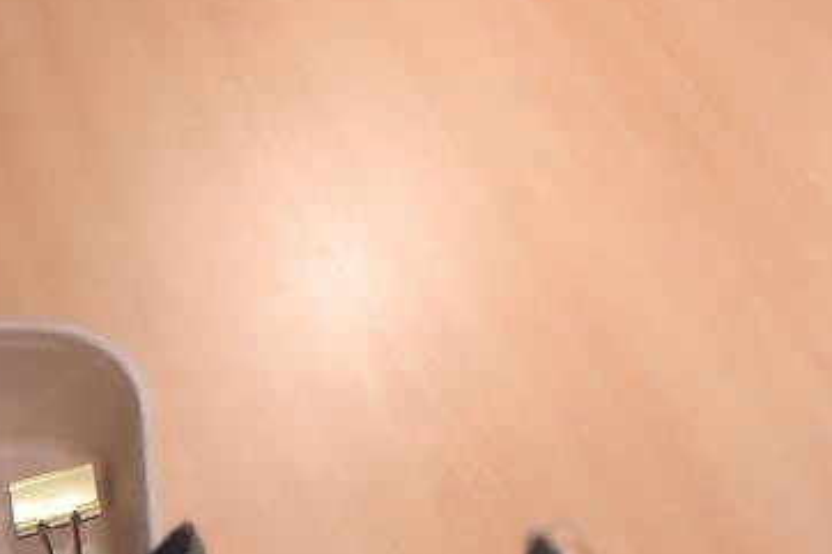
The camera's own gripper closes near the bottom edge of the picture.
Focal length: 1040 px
**Question:** Estimate how much forward motion is left before the fingertips come level with the yellow clip at x=44, y=499.
**Answer:** 15.8 centimeters

**Question:** Does the end effector need a leftward or rightward shift to align with the yellow clip at x=44, y=499?
**Answer:** left

